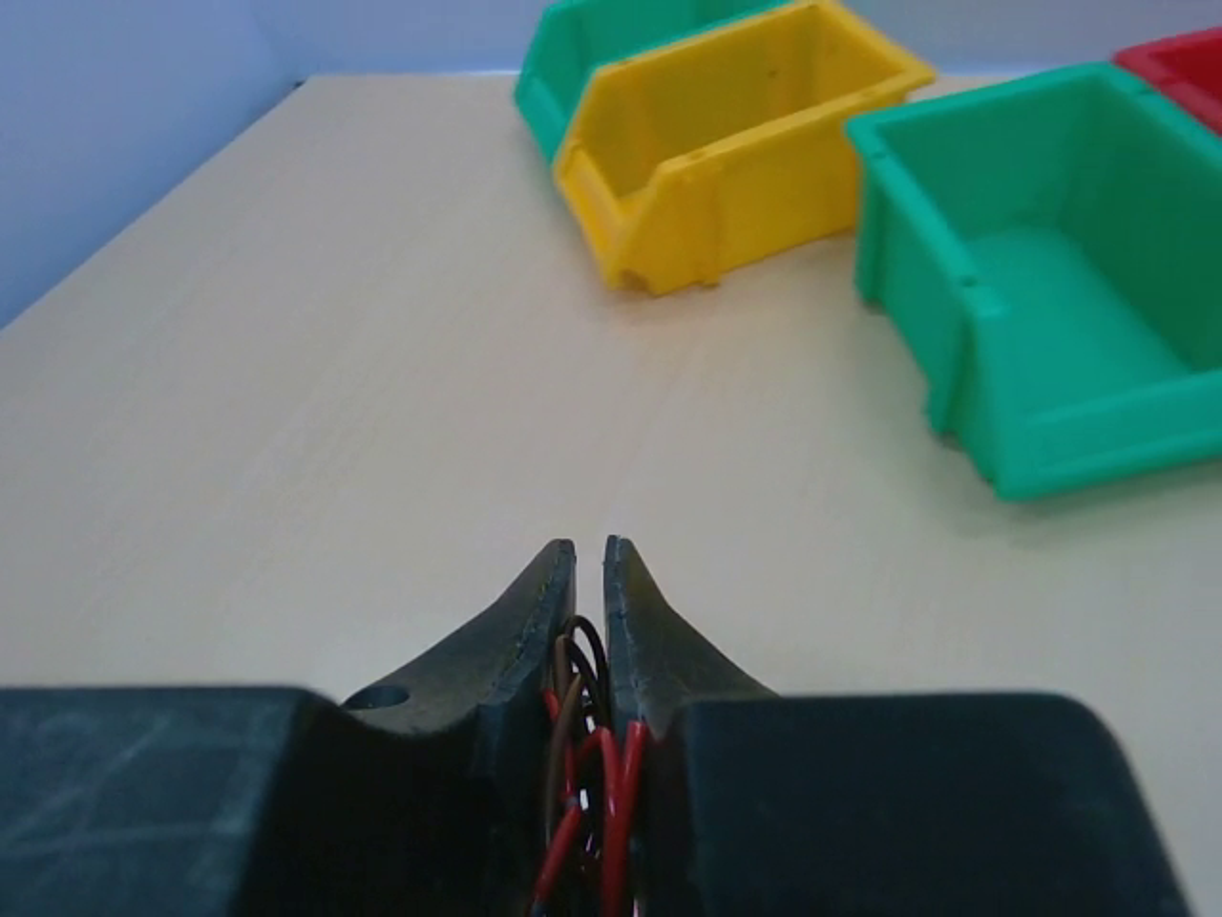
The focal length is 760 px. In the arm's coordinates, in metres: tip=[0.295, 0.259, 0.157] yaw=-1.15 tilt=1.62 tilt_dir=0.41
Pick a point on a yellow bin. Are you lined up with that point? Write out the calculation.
Yellow bin: at (707, 161)
Spot straight below the gripper: (693, 799)
Error right in the image ≈ 0.039 m
Error up in the image ≈ 0.250 m
Image right, in the arm's axes = (cos(yaw), sin(yaw)) = (cos(-1.15), sin(-1.15)) = (0.408, -0.913)
Image up, in the arm's axes = (-sin(yaw), cos(yaw)) = (0.913, 0.408)
Move = error right × image right + error up × image up = 0.039 × (0.408, -0.913) + 0.250 × (0.913, 0.408) = (0.244, 0.066) m
New position = tip + move = (0.295, 0.259) + (0.244, 0.066) = (0.539, 0.325) m
Distance to move = √(0.244² + 0.066²) = 0.253 m
Lined up (within 0.02 m)? 0.253 ≥ 0.02, so no
